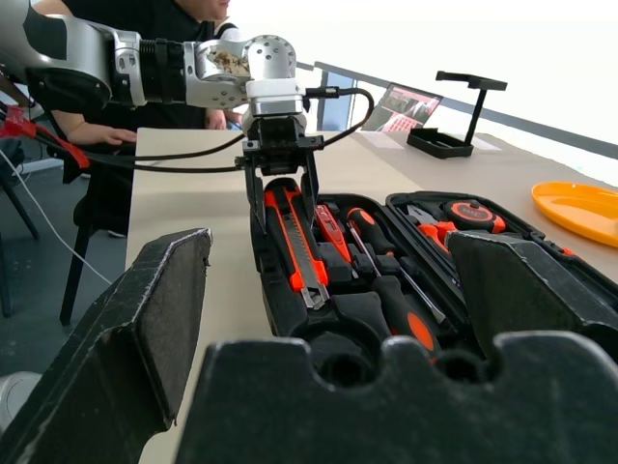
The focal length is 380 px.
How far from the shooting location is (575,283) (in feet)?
0.209

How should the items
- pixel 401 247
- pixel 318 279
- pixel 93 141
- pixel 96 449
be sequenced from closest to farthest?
pixel 96 449
pixel 318 279
pixel 401 247
pixel 93 141

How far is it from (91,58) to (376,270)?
29.7cm

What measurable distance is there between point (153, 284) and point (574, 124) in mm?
1023

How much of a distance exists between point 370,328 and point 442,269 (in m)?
0.104

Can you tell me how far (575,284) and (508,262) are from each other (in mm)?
13

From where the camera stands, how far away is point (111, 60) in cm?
33.9

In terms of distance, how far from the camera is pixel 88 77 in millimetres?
318

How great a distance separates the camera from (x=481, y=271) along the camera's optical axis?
0.281 ft

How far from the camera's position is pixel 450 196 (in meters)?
0.465

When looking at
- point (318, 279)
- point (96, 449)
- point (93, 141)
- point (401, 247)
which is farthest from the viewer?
point (93, 141)

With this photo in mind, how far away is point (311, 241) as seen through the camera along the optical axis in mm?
308

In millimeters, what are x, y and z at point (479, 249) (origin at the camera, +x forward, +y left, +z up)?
(86, -39, -5)

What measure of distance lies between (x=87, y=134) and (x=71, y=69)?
668 mm

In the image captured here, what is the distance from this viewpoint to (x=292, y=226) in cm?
32.2

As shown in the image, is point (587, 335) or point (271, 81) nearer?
point (587, 335)

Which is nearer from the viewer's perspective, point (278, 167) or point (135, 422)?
point (135, 422)

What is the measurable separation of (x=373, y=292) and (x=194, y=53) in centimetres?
27.2

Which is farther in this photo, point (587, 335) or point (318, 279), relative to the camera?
point (318, 279)

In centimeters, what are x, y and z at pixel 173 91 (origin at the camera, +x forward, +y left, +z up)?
(36.5, 12.8, 13.1)

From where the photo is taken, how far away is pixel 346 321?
0.251 metres

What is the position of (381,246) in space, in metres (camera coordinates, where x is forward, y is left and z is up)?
(0.342, -0.067, -0.017)

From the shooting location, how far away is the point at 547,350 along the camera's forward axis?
49 millimetres
